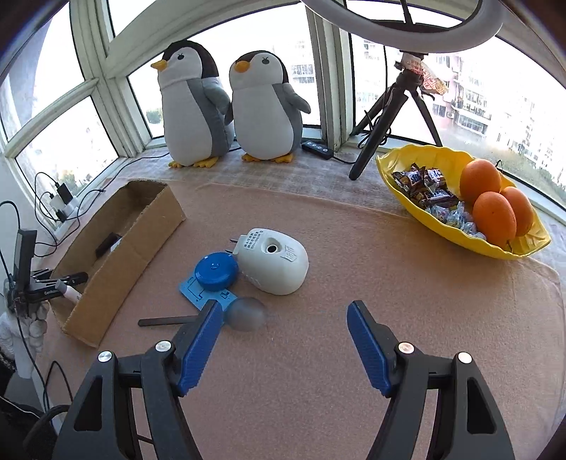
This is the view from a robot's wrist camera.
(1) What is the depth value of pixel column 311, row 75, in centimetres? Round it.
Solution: 33 centimetres
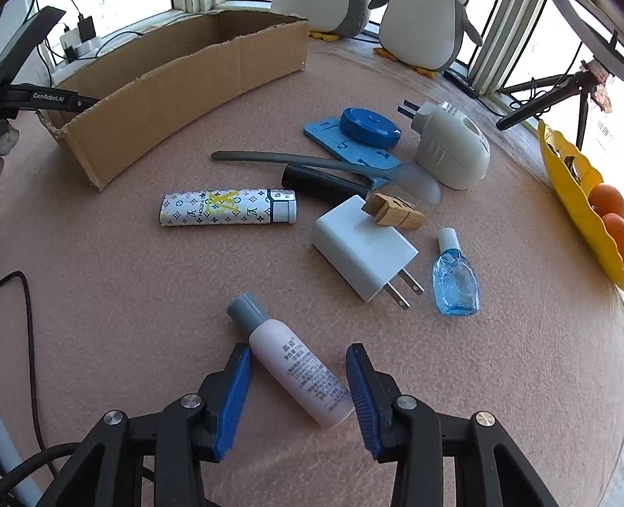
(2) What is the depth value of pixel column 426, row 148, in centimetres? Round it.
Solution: 18 centimetres
